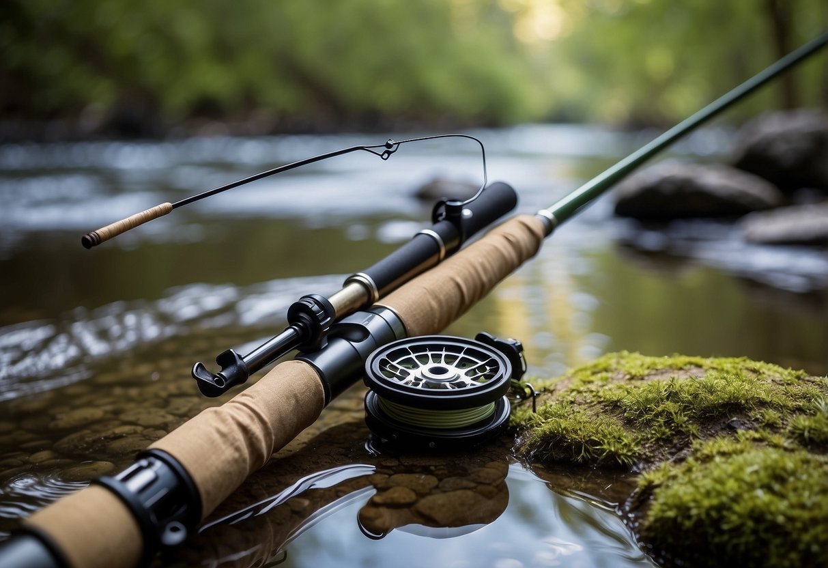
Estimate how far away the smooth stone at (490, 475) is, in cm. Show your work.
Edges: (469, 477), (506, 475)
True size ≈ 2.3 cm
Size in the image = sqrt((506 - 469)^2 + (477 - 475)^2) = 37 px
Focal length ≈ 920 px
Depth = focal length * true size / size in the image = 920 * 2.3 / 37 = 57.2 cm
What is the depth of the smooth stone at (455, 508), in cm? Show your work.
Edges: (416, 510), (487, 500)
True size ≈ 4.1 cm
Size in the image = sqrt((487 - 416)^2 + (510 - 500)^2) = 72 px
Depth = focal length * true size / size in the image = 920 * 4.1 / 72 = 52.4 cm
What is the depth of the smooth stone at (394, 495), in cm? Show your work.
Edges: (371, 498), (417, 498)
True size ≈ 2.7 cm
Size in the image = 417 - 371 = 46 px
Depth = focal length * true size / size in the image = 920 * 2.7 / 46 = 54.0 cm
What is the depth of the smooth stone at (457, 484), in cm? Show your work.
Edges: (438, 486), (475, 482)
True size ≈ 2.2 cm
Size in the image = sqrt((475 - 438)^2 + (486 - 482)^2) = 37 px
Depth = focal length * true size / size in the image = 920 * 2.2 / 37 = 54.7 cm
